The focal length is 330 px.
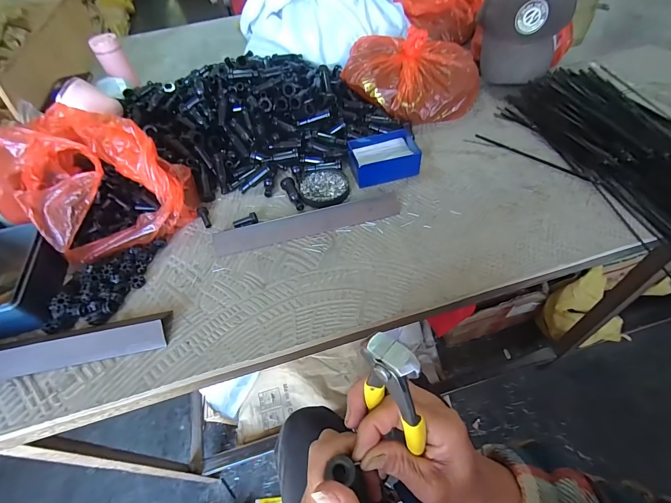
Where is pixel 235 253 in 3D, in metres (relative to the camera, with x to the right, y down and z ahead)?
(-0.150, 0.003, 0.496)

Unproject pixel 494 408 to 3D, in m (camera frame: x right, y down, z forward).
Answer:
(0.521, 0.518, 1.088)

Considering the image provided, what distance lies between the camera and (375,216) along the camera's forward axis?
1.709 feet

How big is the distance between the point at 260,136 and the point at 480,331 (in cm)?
98.3

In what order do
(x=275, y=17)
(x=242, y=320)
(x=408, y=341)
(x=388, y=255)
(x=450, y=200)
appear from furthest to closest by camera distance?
(x=408, y=341), (x=275, y=17), (x=450, y=200), (x=388, y=255), (x=242, y=320)

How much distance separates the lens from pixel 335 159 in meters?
0.59

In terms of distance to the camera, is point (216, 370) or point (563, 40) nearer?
point (216, 370)

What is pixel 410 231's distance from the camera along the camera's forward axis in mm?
496

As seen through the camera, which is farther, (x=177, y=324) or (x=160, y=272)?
(x=160, y=272)

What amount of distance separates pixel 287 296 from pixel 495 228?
319mm

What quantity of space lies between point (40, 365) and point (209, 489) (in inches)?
32.08

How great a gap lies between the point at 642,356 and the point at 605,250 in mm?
995

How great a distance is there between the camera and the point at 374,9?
0.76 metres

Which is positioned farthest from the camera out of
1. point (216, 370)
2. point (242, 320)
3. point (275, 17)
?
point (275, 17)

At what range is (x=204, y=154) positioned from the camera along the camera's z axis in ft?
1.93

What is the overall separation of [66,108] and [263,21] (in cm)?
48.6

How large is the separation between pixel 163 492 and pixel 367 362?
0.73 metres

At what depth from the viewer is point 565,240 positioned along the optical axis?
1.532 ft

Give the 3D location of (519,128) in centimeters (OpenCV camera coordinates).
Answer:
(36.1, -24.1, 65.0)

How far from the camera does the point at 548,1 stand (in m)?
0.65

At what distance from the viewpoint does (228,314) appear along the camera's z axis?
0.43 m

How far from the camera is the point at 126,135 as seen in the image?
49.4cm

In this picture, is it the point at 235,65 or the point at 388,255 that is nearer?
the point at 388,255
